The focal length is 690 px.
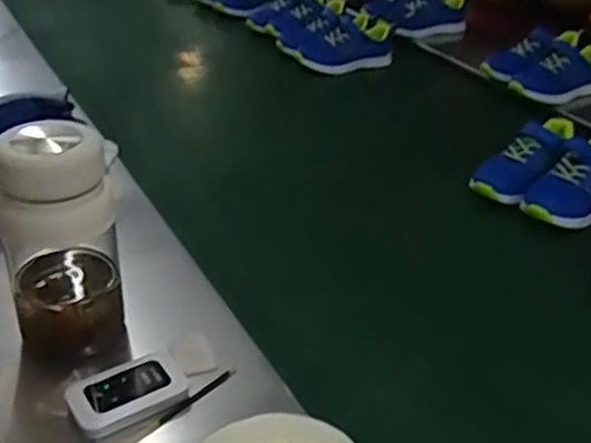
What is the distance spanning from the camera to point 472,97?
1238 millimetres

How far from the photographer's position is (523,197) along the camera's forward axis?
3.154 feet

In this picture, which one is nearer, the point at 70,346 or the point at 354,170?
the point at 70,346

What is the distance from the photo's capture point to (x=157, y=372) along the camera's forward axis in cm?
62.6

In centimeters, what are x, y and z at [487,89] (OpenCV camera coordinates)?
(34.8, -24.0, 125.0)

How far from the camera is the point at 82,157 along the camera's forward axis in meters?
0.56

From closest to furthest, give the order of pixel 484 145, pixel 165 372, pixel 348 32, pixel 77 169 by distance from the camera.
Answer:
pixel 77 169 < pixel 165 372 < pixel 484 145 < pixel 348 32

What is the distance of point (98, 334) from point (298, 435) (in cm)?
23.8

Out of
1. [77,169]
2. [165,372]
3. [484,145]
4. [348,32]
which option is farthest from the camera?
[348,32]

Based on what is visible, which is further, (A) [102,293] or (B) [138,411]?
(A) [102,293]

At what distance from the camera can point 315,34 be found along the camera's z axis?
1451mm

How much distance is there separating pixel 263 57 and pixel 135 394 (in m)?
1.06

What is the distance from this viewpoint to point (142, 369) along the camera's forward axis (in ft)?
2.05

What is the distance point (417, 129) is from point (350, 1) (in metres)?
0.54

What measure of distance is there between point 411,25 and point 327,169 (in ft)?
1.51

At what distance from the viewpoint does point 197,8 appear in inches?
67.50

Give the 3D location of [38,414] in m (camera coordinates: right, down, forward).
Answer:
(-0.243, 0.183, 0.657)

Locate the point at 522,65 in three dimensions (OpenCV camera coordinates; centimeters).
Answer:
(42.2, -29.0, 128.0)

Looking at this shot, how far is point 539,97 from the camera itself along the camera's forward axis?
1.25 m

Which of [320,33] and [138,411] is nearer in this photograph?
[138,411]

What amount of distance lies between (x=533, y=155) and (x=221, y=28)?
0.95 metres

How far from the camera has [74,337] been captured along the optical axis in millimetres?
653

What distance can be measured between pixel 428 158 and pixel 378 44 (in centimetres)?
34.5
